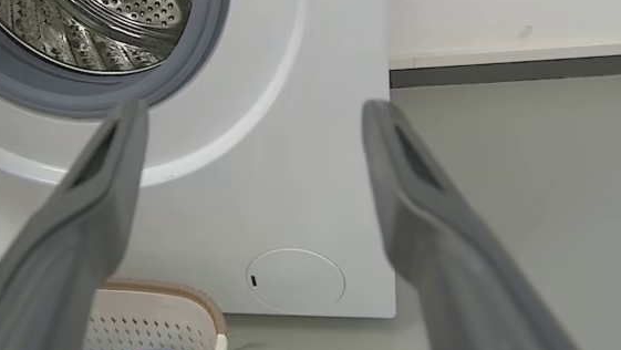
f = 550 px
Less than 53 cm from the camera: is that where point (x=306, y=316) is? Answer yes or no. No
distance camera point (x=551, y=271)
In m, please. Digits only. 0.757
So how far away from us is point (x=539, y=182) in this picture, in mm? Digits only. 895
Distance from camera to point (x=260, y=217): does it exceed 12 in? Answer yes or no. Yes
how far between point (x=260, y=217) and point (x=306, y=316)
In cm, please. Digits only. 19.5
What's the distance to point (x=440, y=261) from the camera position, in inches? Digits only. 3.2
